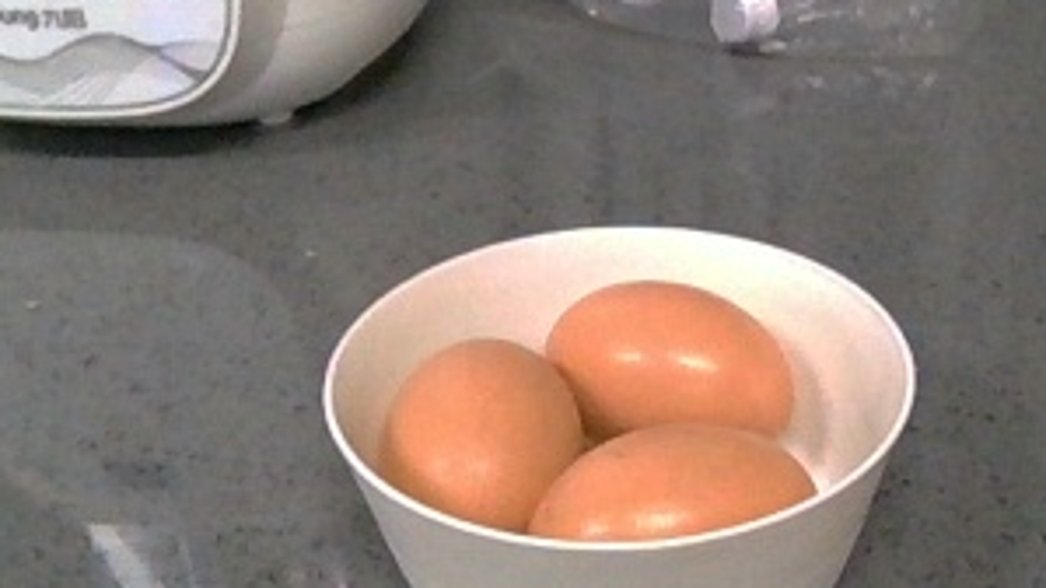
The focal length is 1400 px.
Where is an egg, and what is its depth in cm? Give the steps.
Pixel: (676, 477)
Edges: (547, 492), (801, 469)
Size in pixels = √((801 - 547)² + (492 - 469)²) = 255 px
Real size ≈ 4.8 cm
Distance from the camera = focal length · real size / size in pixels = 1400 · 4.8 / 255 = 26.4 cm
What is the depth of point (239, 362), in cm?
36.7
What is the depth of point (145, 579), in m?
0.293
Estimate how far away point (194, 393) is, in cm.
35.5
